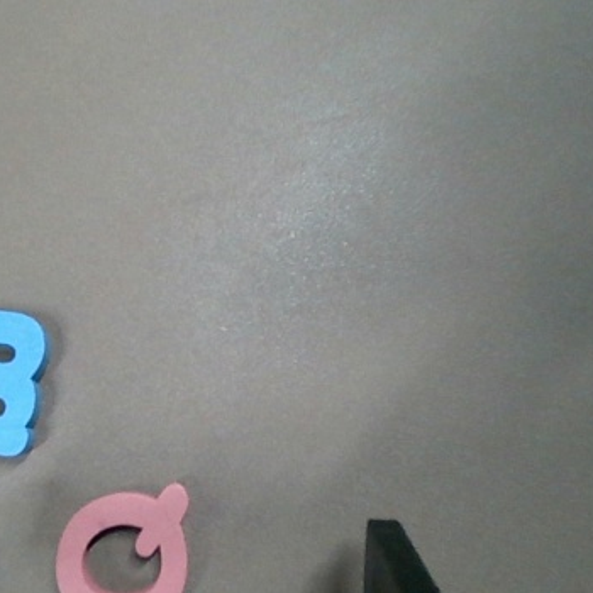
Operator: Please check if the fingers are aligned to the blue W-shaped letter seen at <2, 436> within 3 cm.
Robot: No
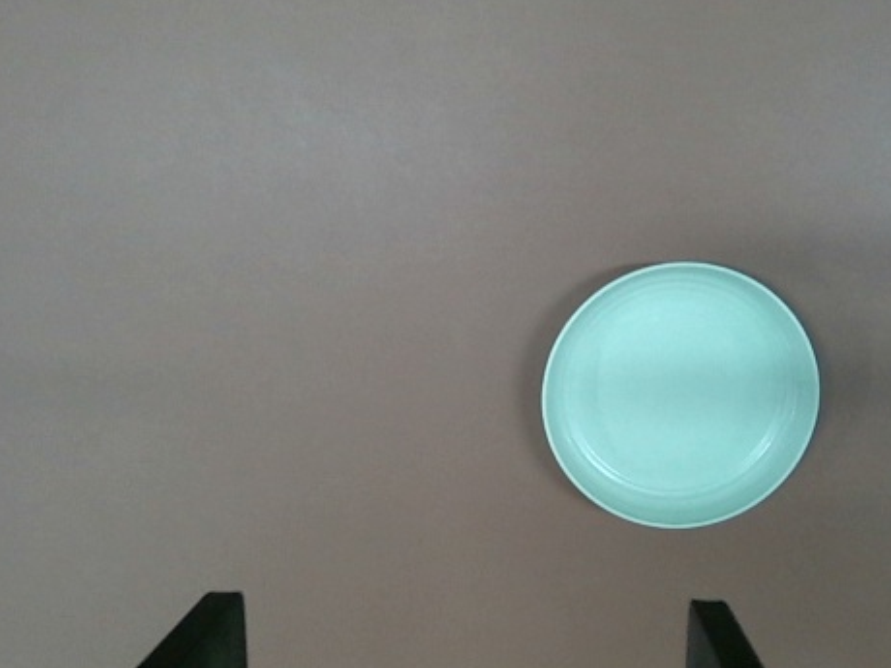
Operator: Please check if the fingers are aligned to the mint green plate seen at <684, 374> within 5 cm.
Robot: No
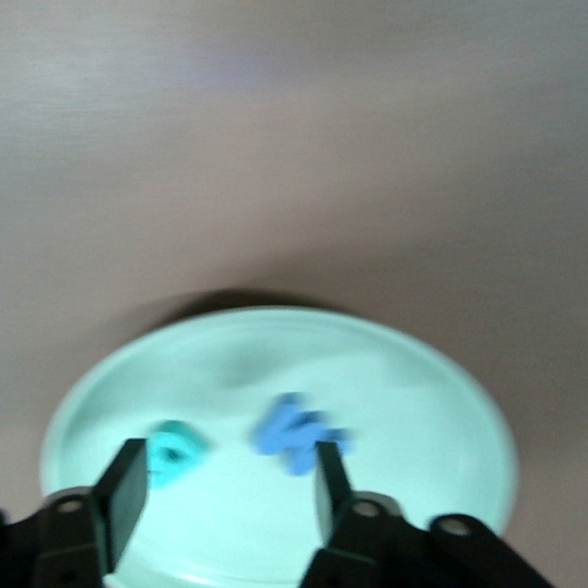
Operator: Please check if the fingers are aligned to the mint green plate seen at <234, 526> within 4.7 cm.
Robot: No
